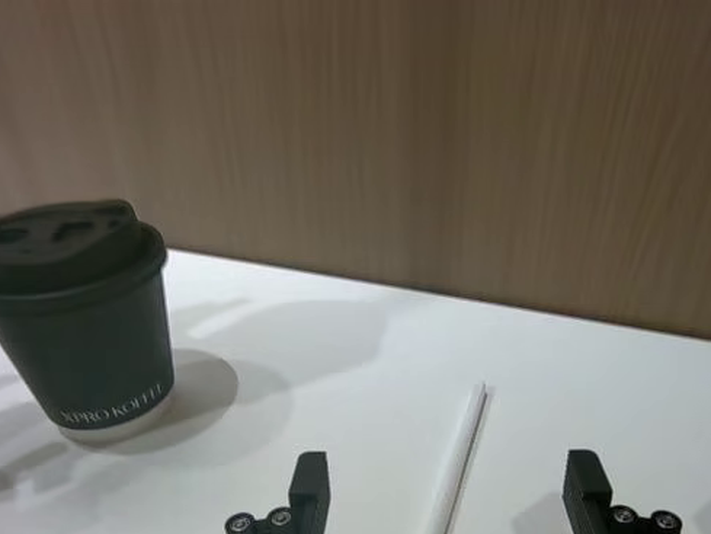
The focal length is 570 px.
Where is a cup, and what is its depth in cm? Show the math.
Location: (82, 341)
Edges: (13, 364), (165, 247)
Span in pixels = √((165 − 13)² + (364 − 247)²) = 192 px
Physical span ≈ 9.1 cm
Distance from the camera = focal length × physical span ÷ span in pixels = 570 × 9.1 ÷ 192 = 27.0 cm
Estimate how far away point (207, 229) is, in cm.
48.0
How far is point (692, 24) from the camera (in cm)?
28.9
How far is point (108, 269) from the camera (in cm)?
26.3
